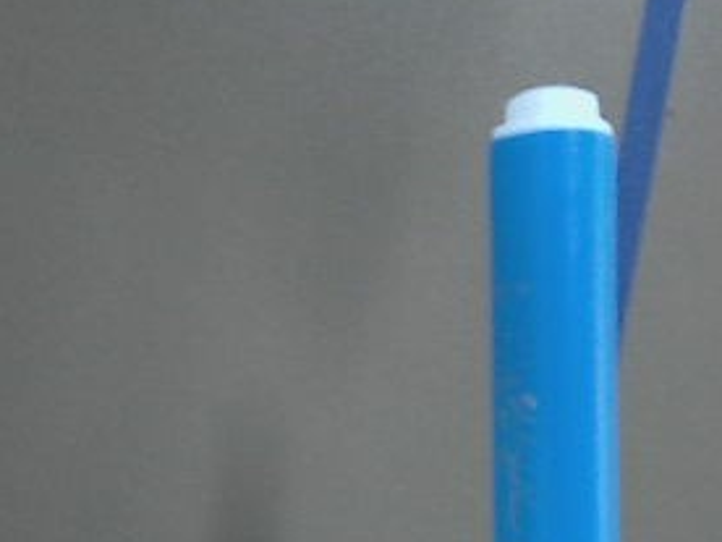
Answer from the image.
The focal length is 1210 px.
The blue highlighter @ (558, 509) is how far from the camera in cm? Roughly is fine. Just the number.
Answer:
13
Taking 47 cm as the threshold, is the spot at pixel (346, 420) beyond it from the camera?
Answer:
nope
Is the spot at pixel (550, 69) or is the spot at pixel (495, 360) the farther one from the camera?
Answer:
spot at pixel (550, 69)
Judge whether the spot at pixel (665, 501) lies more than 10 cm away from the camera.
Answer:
yep
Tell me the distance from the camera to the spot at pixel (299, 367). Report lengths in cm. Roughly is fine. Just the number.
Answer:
29
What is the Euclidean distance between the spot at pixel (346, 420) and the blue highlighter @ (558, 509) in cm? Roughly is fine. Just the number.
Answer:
16
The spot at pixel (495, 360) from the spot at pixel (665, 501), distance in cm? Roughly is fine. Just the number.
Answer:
17
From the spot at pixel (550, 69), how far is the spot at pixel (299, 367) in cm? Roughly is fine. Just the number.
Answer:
10
